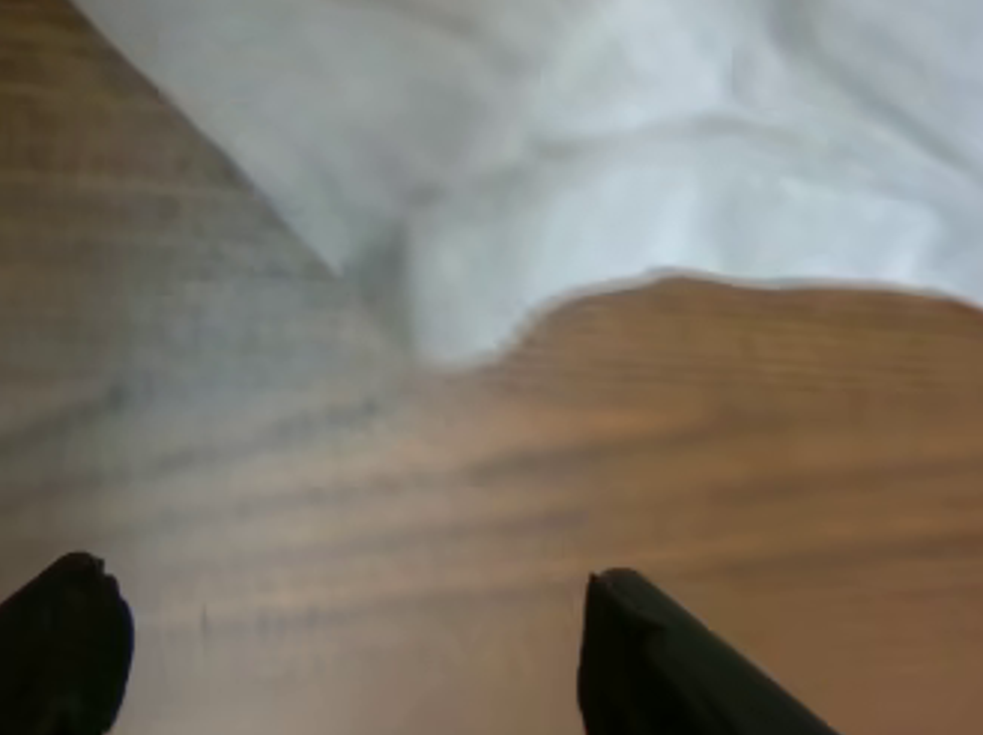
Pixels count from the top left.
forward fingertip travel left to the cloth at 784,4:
3.4 in
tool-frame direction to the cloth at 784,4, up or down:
Up
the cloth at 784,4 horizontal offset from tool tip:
Right 2.7 in
